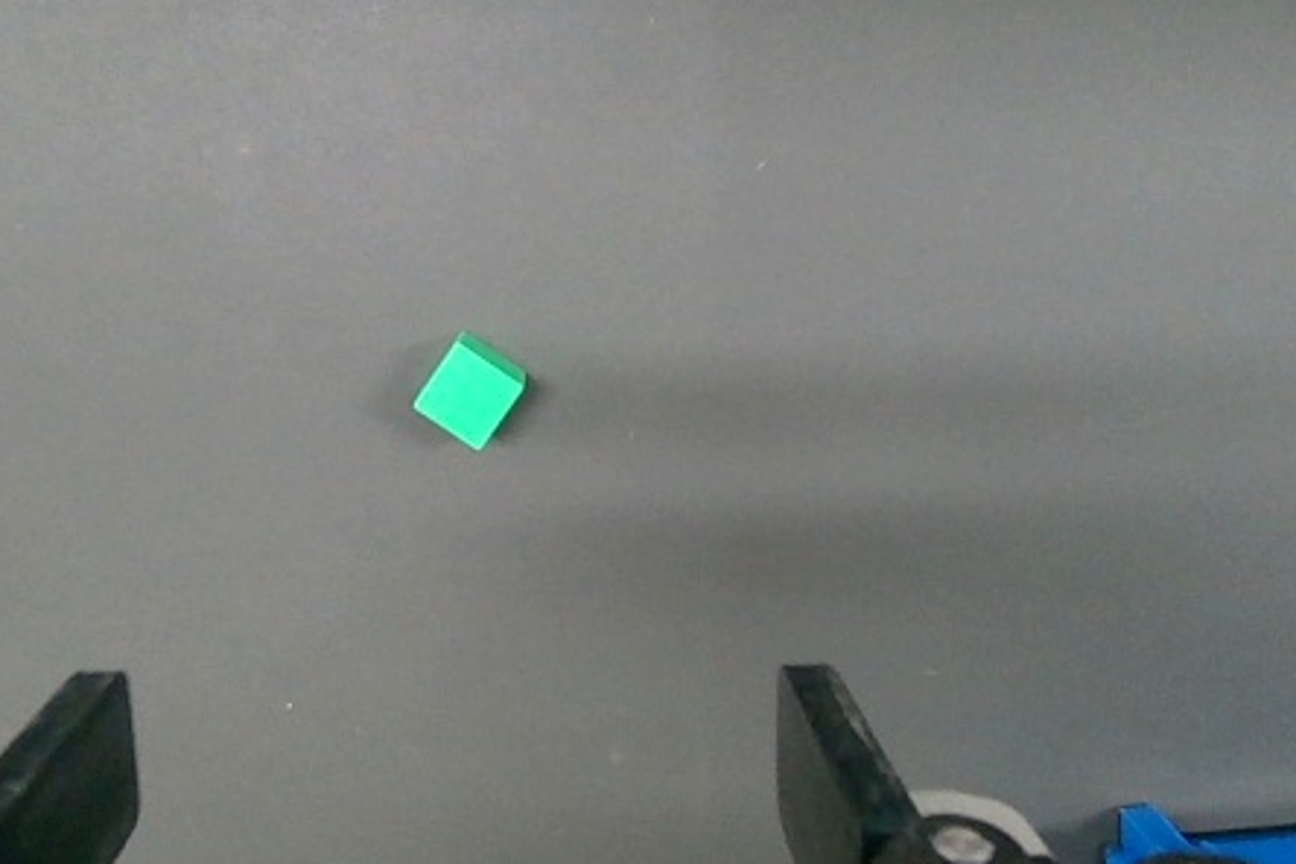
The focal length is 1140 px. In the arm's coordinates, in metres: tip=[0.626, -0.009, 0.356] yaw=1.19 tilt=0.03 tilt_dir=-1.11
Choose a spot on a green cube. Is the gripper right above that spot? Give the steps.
Green cube: at (474, 386)
Going straight down, the gripper lands at: (523, 374)
Error right in the picture ≈ -0.022 m
Error up in the picture ≈ -0.004 m
Picture right, in the arm's axes = (cos(yaw), sin(yaw)) = (cos(1.19), sin(1.19)) = (0.372, 0.928)
Picture up, in the arm's axes = (-sin(yaw), cos(yaw)) = (-0.928, 0.372)
Move = error right × picture right + error up × picture up = -0.022 × (0.372, 0.928) + (-0.004) × (-0.928, 0.372) = (-0.004, -0.022) m
Target = tip + move = (0.626, -0.009) + (-0.004, -0.022) = (0.622, -0.031) m
Length of the move = √((-0.004)² + (-0.022)²) = 0.022 m
Lined up (within 0.02 m)? 0.022 ≥ 0.02, so no
